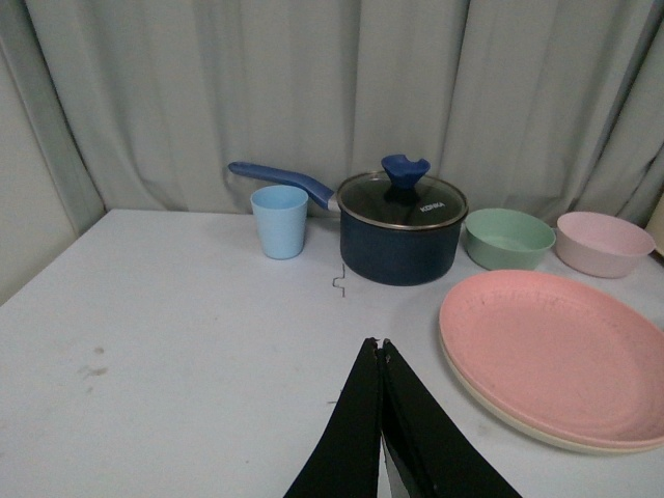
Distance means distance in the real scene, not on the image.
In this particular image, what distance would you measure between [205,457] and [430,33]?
1.669ft

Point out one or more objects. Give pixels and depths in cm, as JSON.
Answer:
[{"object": "pink plate", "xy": [556, 352], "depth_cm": 42.2}]

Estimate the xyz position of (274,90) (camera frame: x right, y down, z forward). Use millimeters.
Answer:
(-75, -214, 539)

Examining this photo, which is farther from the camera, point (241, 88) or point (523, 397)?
point (241, 88)

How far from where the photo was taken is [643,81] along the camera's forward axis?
51.8 cm

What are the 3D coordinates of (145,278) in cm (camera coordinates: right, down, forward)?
(-24.2, 3.1, 53.7)

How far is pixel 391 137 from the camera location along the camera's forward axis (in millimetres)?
576

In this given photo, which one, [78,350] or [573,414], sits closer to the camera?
[573,414]

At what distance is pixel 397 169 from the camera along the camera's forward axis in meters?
0.513

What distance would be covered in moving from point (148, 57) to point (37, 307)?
338mm

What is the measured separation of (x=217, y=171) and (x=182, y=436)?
39.2cm

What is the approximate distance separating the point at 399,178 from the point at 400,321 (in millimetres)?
174

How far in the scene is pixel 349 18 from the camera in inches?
19.39

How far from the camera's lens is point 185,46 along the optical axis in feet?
1.671

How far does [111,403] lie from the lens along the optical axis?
14.90 inches

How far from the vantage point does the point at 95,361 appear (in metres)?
0.419

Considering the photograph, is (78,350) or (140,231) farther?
(140,231)

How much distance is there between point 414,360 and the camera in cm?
41.9
